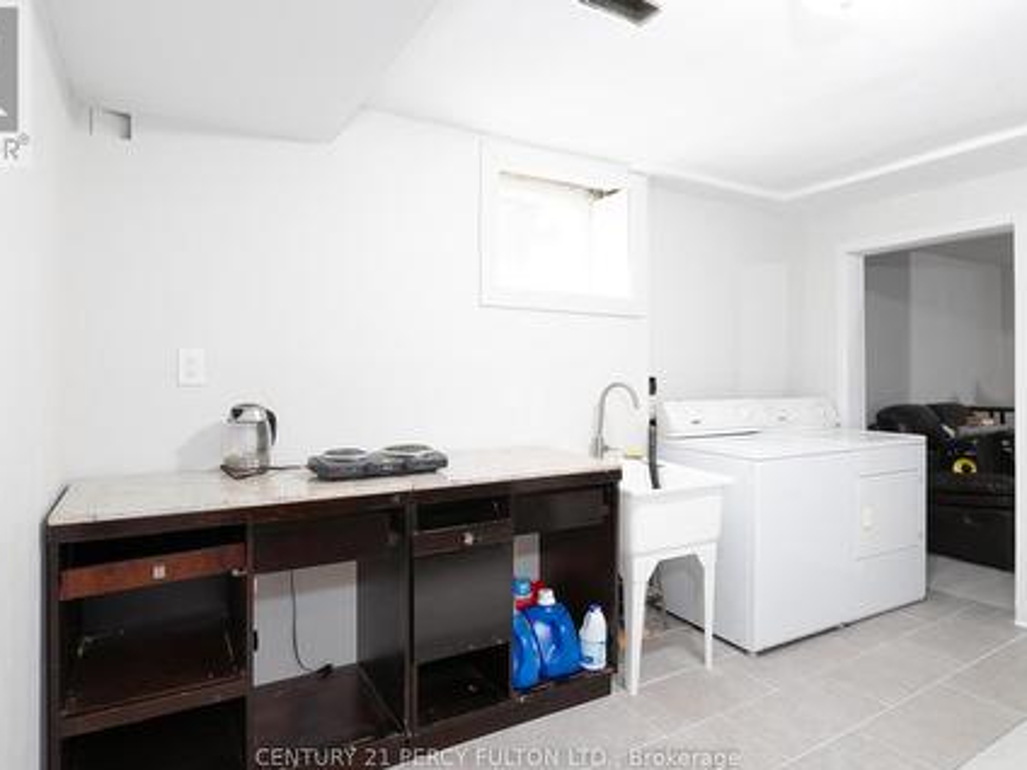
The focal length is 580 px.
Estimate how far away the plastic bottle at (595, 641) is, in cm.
215.0
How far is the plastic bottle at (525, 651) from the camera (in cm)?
204.9
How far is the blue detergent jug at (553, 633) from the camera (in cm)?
213.1
